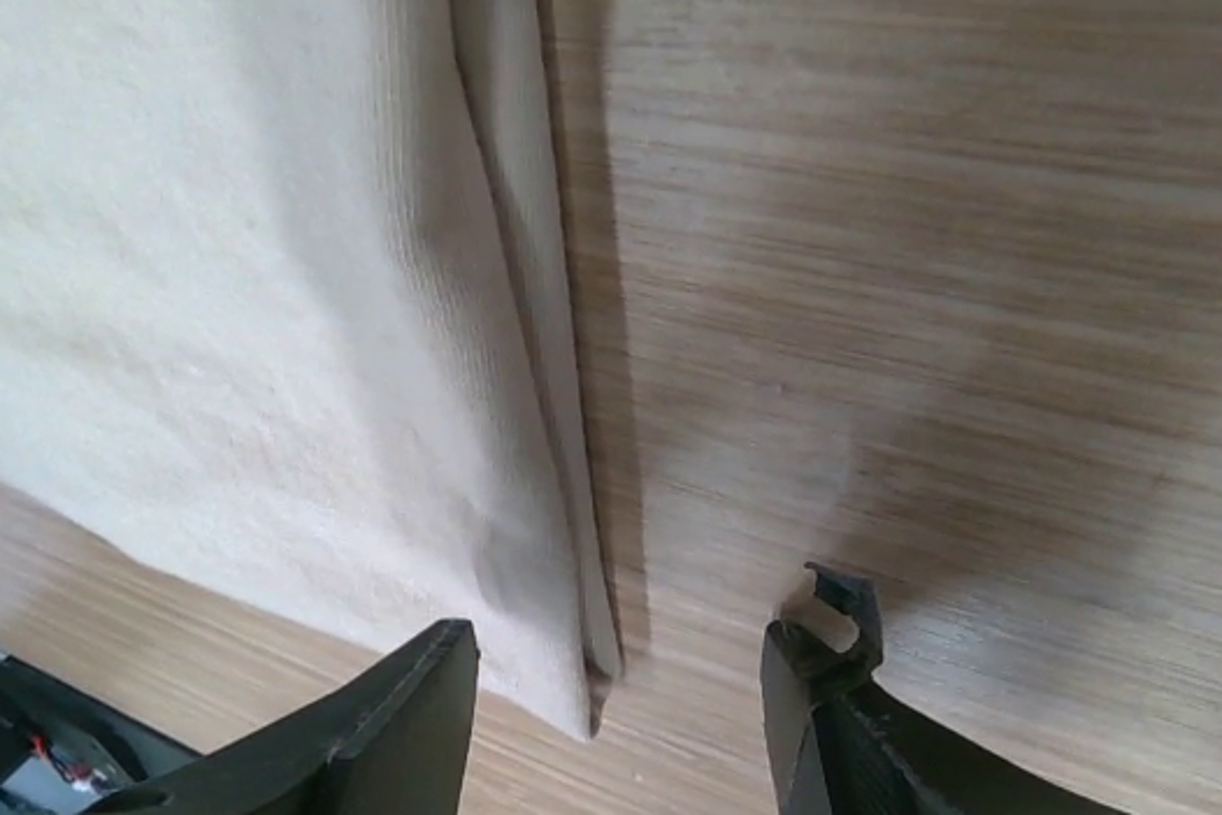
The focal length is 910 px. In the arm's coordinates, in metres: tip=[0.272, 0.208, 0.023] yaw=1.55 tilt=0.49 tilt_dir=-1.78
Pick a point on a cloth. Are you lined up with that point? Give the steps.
Cloth: at (228, 275)
Going straight down, the gripper lands at: (653, 590)
Gap right in the image ≈ -0.066 m
Gap up in the image ≈ 0.050 m
Image right, in the arm's axes = (cos(yaw), sin(yaw)) = (cos(1.55), sin(1.55)) = (0.021, 1.000)
Image up, in the arm's axes = (-sin(yaw), cos(yaw)) = (-1.000, 0.021)
Move = gap right * image right + gap up * image up = -0.066 * (0.021, 1.000) + 0.050 * (-1.000, 0.021) = (-0.051, -0.065) m
Target = tip + move = (0.272, 0.208) + (-0.051, -0.065) = (0.221, 0.143) m
Length of the move = sqrt((-0.051)^2 + (-0.065)^2) = 0.083 m
Lined up (within 0.02 m)? 0.083 >= 0.02, so no
